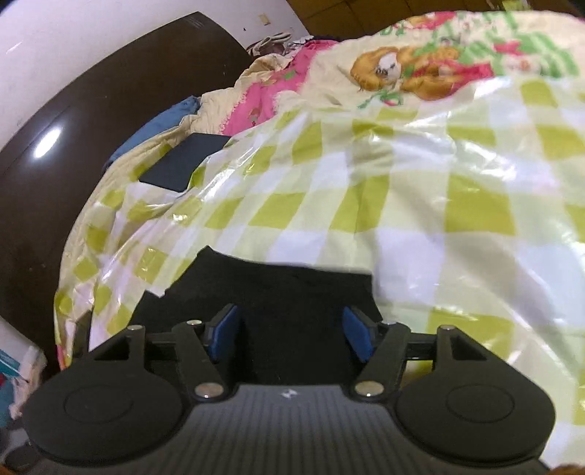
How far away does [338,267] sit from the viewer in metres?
0.212

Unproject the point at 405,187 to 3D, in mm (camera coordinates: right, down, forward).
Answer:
(99, -48, 206)

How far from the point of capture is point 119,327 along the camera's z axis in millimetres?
371

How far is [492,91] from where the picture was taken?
0.735 feet

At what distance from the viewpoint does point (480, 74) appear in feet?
0.858

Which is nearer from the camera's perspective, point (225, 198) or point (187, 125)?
point (225, 198)

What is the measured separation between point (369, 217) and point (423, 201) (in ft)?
0.154

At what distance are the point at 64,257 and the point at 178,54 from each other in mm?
942

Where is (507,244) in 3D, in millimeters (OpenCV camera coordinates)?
(145, -1, 134)

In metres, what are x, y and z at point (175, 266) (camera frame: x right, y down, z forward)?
(-0.162, 0.030, 0.378)

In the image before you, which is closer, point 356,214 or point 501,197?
point 501,197

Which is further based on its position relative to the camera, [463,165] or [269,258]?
[269,258]

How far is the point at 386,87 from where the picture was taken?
43.8 centimetres

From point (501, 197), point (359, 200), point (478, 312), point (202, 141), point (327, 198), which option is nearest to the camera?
point (478, 312)

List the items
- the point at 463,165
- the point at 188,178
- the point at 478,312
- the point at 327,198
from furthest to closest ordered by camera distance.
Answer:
the point at 188,178 > the point at 327,198 > the point at 463,165 > the point at 478,312

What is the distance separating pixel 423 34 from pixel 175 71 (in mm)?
942

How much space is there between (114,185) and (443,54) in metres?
0.776

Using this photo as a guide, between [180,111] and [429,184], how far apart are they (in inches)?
30.90

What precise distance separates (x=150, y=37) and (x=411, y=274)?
1.307m

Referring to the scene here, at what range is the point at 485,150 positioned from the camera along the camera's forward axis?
186mm

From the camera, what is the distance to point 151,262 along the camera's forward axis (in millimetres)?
415

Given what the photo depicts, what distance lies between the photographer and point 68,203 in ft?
2.201

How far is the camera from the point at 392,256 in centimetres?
18.6
